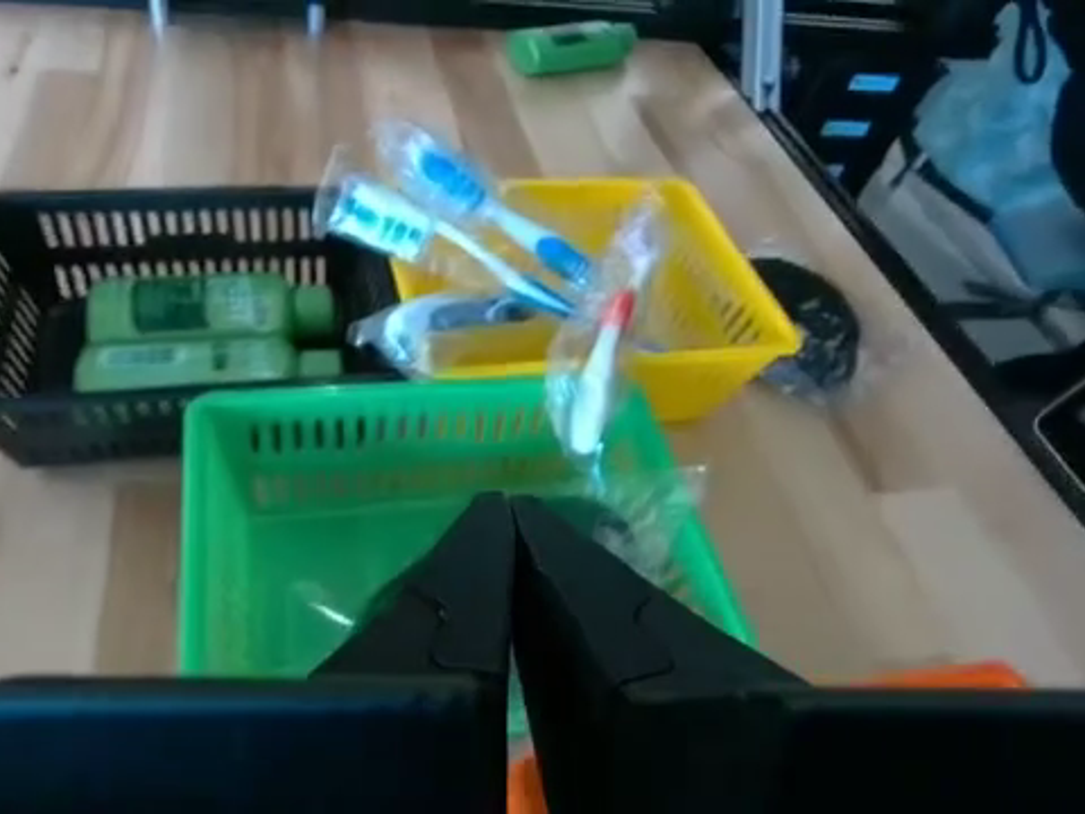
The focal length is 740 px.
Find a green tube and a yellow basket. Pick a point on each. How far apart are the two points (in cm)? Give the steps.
Green tube: at (211, 306), depth ≈ 29.9 cm
Yellow basket: at (733, 328), depth ≈ 31.5 cm
Difference across the image ≈ 22.0 cm
Depth difference = 31.5 - 29.9 = 1.6 cm
Total distance = √(difference across the image² + depth difference²) = √(22.0² + 1.6²) = 22.1 cm
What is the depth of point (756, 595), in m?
0.277
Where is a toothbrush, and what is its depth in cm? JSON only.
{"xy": [441, 172], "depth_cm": 25.6}
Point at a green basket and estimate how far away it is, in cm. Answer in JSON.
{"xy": [335, 473], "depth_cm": 26.4}
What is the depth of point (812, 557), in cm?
29.1
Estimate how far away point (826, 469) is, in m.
0.322
